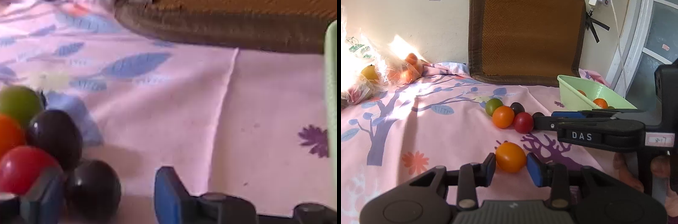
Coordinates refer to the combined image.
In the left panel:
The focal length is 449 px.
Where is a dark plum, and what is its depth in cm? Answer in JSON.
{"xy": [93, 188], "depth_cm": 16.9}
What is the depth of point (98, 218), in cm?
17.3
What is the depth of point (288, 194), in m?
0.181
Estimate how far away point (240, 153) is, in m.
0.209
